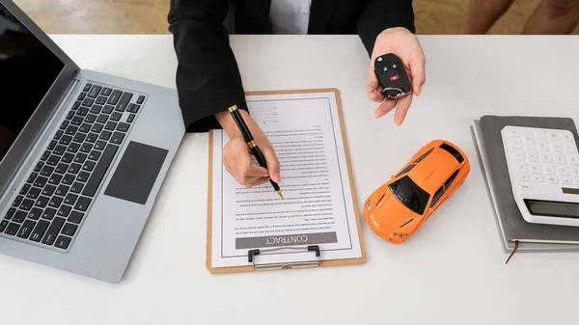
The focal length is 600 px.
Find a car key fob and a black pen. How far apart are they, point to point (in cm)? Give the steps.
Car key fob: at (392, 76), depth ≈ 92.4 cm
Black pen: at (252, 144), depth ≈ 89.5 cm
Difference across the image ≈ 23.8 cm
Depth difference = 92.4 − 89.5 = 2.9 cm
Straight-line distance = √(difference across the image² + depth difference²) = √(23.8² + 2.9²) = 24.0 cm
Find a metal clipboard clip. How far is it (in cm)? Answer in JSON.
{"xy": [285, 265], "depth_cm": 85.6}
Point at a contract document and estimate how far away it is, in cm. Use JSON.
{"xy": [300, 188], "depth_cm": 91.9}
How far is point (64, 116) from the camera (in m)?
0.942
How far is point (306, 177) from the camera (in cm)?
92.9
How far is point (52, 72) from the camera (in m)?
0.942
